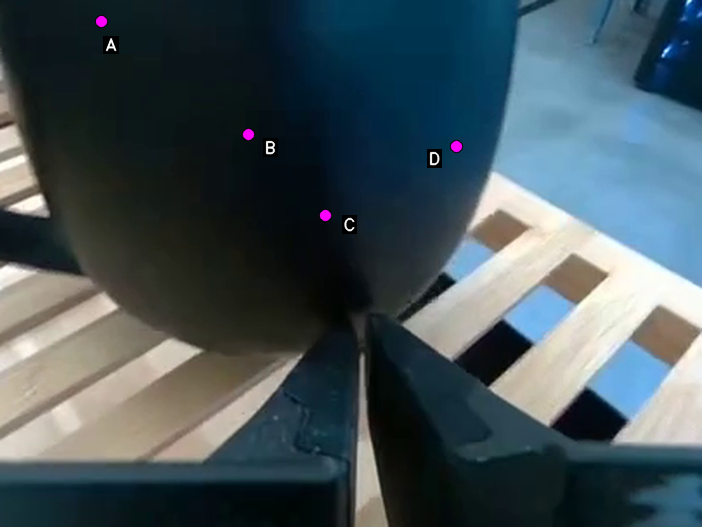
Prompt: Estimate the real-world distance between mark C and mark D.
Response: 2.6 cm

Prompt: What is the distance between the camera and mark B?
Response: 8.2 cm

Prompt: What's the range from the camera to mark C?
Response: 9.2 cm

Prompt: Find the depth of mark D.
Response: 9.9 cm

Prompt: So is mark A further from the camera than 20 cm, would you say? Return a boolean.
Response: false

